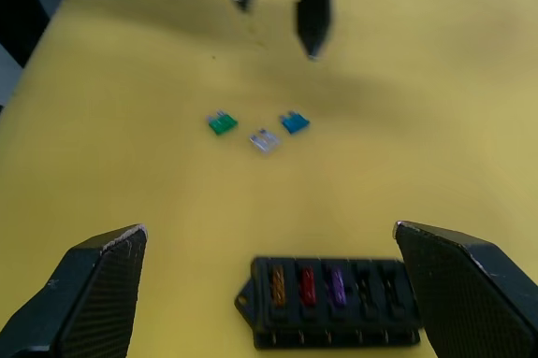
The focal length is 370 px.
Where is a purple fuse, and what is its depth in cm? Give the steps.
Position in the image: (339, 295)
Opposite edges: (334, 268), (341, 307)
Span in the image = sqrt((341 - 334)^2 + (307 - 268)^2) = 40 px
Actual span: about 1.9 cm
Distance from the camera = focal length * actual span / span in the image = 370 * 1.9 / 40 = 17.6 cm
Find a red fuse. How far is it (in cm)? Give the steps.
Position in the image: (308, 281)
Opposite edges: (306, 267), (308, 306)
Span in the image = sqrt((308 - 306)^2 + (306 - 267)^2) = 39 px
Actual span: about 1.9 cm
Distance from the camera = focal length * actual span / span in the image = 370 * 1.9 / 39 = 18.0 cm
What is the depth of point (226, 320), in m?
0.193
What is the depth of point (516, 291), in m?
0.063
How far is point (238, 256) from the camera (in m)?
0.212
